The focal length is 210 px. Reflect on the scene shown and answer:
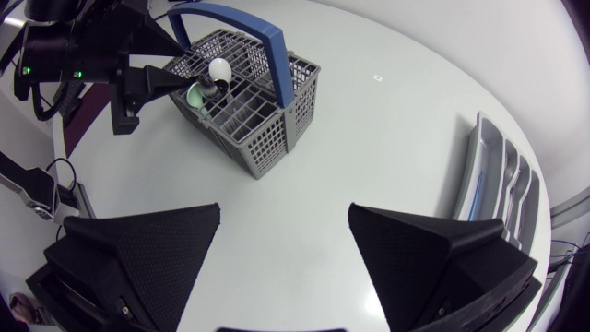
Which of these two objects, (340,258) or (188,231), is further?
(340,258)

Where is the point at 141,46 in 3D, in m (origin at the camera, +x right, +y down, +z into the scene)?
(-0.170, -0.127, 0.177)

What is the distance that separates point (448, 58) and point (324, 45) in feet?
1.320

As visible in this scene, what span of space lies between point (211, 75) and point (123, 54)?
114 millimetres

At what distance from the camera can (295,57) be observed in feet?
0.852

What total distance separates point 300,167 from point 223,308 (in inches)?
9.74

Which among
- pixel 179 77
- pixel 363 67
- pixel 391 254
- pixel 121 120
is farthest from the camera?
pixel 363 67

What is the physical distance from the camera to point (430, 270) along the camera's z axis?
0.043 metres

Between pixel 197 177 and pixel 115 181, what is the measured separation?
210 mm

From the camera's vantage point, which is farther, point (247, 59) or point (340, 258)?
point (247, 59)

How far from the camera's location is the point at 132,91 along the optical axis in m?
0.134

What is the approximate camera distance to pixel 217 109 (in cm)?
23.5

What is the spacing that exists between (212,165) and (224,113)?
0.132 m

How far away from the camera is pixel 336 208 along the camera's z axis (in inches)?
11.43

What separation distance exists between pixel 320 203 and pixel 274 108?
15.3 cm

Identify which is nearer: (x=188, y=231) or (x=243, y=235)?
(x=188, y=231)

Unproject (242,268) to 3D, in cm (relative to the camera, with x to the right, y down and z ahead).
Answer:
(-6.1, 15.9, 25.9)

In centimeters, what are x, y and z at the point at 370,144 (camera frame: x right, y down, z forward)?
(14.0, -1.9, 33.2)

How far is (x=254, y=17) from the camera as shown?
0.153 metres

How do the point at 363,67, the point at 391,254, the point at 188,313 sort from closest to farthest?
the point at 391,254 → the point at 188,313 → the point at 363,67

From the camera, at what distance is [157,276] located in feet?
0.158

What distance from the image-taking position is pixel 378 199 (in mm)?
292

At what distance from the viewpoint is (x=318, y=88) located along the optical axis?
38.9 centimetres
